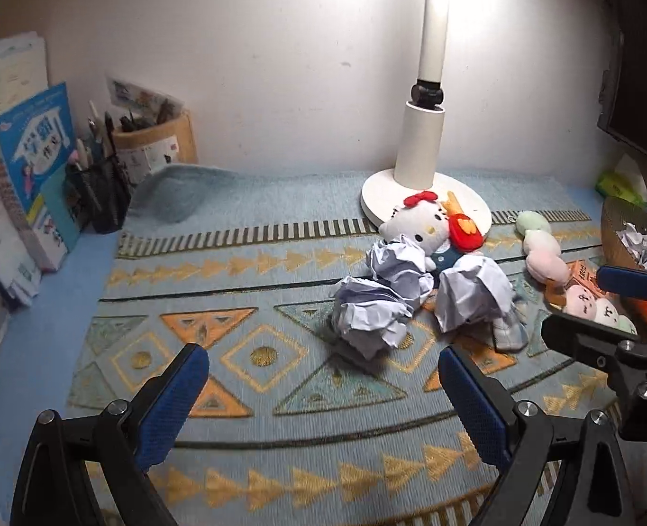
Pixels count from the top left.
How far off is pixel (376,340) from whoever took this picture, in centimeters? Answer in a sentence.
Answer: Pixel (376,340) lies at roughly 16.7 cm from the camera.
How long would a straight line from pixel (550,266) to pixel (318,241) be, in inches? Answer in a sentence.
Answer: The distance of pixel (550,266) from pixel (318,241) is about 9.2 in.
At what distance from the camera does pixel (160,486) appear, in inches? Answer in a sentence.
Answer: Pixel (160,486) has a depth from the camera of 4.6 in.
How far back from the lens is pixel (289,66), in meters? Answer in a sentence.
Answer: In camera coordinates, pixel (289,66) has a depth of 0.276 m.
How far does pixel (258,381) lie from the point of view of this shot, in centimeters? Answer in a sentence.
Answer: Pixel (258,381) sits 17.7 cm from the camera.
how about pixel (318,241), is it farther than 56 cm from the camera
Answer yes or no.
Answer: No.
